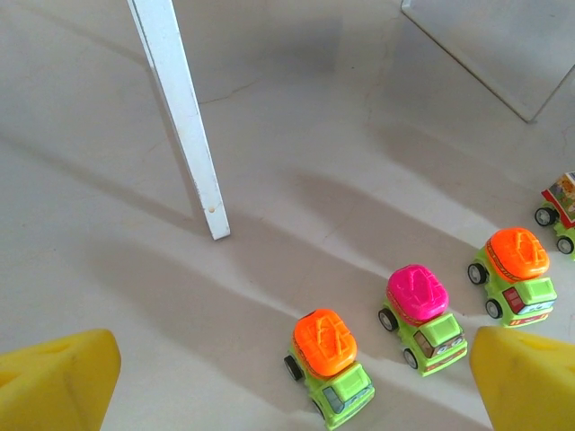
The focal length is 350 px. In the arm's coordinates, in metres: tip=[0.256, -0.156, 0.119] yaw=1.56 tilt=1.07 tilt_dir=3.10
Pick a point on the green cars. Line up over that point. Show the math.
Green cars: pixel (422, 311)
Spot straight below the gripper: (284, 403)
Offset right in the picture: about 0.068 m
Offset up in the picture: about 0.037 m
Picture right, in the arm's axes = (cos(yaw), sin(yaw)) = (cos(1.56), sin(1.56)) = (0.011, 1.000)
Picture up, in the arm's axes = (-sin(yaw), cos(yaw)) = (-1.000, 0.011)
Move = offset right * picture right + offset up * picture up = 0.068 * (0.011, 1.000) + 0.037 * (-1.000, 0.011) = (-0.036, 0.068) m
Goal = tip + move = (0.256, -0.156) + (-0.036, 0.068) = (0.220, -0.088) m
Length of the move = sqrt((-0.036)^2 + 0.068^2) = 0.077 m
Lined up before the move (within 0.02 m)? 0.077 >= 0.02, so no
